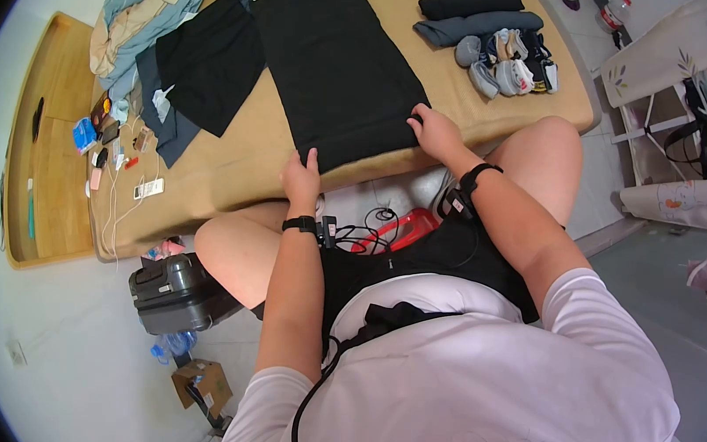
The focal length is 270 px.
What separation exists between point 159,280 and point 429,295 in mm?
661

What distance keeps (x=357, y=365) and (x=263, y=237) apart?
1.075 ft

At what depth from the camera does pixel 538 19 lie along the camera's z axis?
1.474ft

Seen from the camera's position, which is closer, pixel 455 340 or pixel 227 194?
pixel 455 340

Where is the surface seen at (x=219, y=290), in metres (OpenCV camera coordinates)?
(-0.358, 0.185, 0.638)

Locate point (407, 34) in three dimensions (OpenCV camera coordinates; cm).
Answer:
(12.9, -46.4, 54.1)

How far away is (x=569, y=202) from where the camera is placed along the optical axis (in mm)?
384

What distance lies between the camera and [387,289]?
1.334ft

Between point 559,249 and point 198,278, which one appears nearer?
point 559,249

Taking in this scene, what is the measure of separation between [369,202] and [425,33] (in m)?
0.631

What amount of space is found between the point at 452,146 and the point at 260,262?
0.427 meters

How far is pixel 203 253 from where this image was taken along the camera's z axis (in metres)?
0.529

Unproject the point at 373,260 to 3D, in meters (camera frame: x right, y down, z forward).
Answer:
(0.040, 0.079, 0.535)

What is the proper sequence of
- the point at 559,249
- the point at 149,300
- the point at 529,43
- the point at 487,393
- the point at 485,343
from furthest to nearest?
1. the point at 149,300
2. the point at 529,43
3. the point at 559,249
4. the point at 485,343
5. the point at 487,393

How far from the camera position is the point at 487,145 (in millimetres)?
562

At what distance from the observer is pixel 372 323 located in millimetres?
385

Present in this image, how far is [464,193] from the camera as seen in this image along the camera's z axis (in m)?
0.455

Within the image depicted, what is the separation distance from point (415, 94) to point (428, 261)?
1.229 ft

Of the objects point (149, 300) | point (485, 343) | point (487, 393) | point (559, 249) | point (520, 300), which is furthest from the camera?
point (149, 300)

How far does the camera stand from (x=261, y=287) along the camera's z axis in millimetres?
502

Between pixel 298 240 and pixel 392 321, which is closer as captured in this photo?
pixel 392 321

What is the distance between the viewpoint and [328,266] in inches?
19.89

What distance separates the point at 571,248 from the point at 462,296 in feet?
0.593
